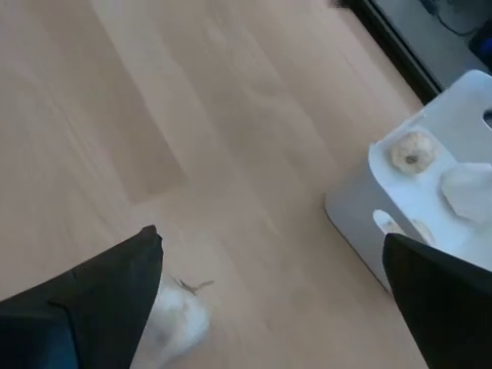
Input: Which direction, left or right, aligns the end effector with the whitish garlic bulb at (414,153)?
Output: right
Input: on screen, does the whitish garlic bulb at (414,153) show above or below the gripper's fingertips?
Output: above
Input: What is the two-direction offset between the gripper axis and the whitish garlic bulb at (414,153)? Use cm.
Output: 14 centimeters to the right; 2 centimeters down
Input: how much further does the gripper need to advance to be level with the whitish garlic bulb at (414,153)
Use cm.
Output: 20 centimeters
